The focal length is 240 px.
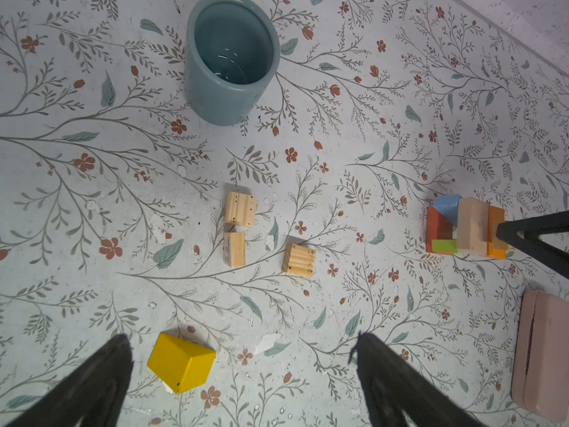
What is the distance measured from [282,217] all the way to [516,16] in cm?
60.1

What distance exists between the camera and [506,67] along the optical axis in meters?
0.485

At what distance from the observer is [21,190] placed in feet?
0.552

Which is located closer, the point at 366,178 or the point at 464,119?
the point at 366,178

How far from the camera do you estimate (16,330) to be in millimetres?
162

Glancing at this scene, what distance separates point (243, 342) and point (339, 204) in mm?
185

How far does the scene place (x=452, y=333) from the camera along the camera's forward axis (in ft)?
1.236

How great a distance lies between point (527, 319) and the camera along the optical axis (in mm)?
436

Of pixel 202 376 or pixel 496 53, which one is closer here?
pixel 202 376

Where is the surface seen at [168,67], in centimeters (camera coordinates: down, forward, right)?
(-14.0, 22.8, -12.0)

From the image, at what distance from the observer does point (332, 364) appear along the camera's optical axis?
28.9 cm

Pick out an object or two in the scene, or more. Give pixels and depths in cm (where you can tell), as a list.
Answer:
- grey-blue mug (230, 63): 24.3 cm
- flat pink slab (543, 354)

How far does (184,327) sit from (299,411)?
6.10 inches

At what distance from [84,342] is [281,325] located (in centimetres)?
18.6

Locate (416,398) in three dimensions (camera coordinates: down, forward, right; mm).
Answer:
(45, 69, 34)

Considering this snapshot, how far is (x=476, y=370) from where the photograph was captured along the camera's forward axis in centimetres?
39.2

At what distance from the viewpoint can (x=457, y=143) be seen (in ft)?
1.359

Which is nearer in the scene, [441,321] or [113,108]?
[113,108]
